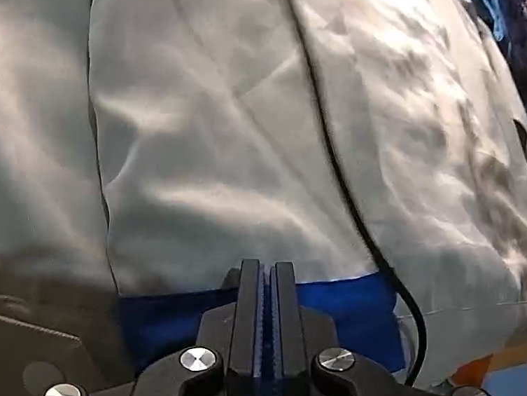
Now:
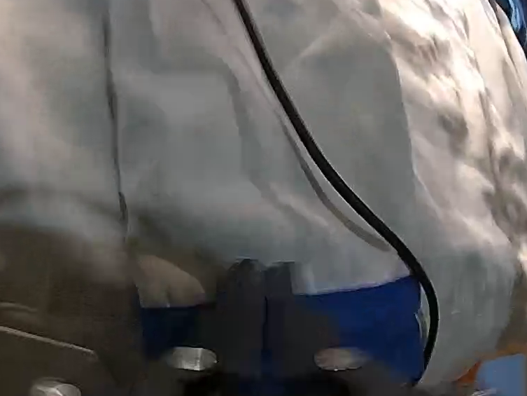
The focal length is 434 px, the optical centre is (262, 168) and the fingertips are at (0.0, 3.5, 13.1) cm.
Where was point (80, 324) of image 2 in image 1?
[67, 314]
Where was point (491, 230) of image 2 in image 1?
[471, 233]
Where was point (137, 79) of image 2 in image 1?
[114, 101]
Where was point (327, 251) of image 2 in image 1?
[300, 250]
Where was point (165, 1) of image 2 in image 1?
[140, 30]
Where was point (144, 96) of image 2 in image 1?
[120, 115]
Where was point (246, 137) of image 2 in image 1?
[221, 148]
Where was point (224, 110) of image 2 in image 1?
[199, 124]
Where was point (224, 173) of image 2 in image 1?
[200, 181]
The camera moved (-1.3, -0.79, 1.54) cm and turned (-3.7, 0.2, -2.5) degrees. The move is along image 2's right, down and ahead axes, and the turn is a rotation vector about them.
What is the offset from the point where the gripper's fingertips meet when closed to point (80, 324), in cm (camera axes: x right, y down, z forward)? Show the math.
In image 1: (67, 314)
Lens distortion: large, but it has little effect on this depth
Without the rotation = (67, 314) rotated by (3.7, -0.2, 2.5) degrees = (63, 275)
Disparity in y = 275 − 324 = -49 px
Pixels from centre = 275 − 168 = 107 px
Depth = (focal length × move down − pixels from centre × move ahead) ÷ disparity = (434 × (-0.79) − 107 × 1.54) ÷ (-49) = (-342.86 − 164.78) ÷ (-49) = -507.64 ÷ (-49) = 10.4 cm
Right of the camera ≈ -4.9 cm
Down from the camera ≈ 4.2 cm
From the fingertips = (right, down, depth) − fingertips = (-4.9, 4.2, 10.4) − (0.0, 3.5, 13.1) = (-4.9, 0.7, -2.7) cm
Between the fingers? maybe
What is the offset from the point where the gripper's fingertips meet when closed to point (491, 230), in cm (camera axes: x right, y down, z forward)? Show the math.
In image 1: (471, 233)
Lens distortion: too large to triangulate
Depth by eye ≈ 26.3 cm
Right of the camera ≈ 15.5 cm
Down from the camera ≈ 4.2 cm
From the fingertips = (right, down, depth) − fingertips = (15.5, 4.2, 26.3) − (0.0, 3.5, 13.1) = (15.5, 0.7, 13.2) cm
Between the fingers? no
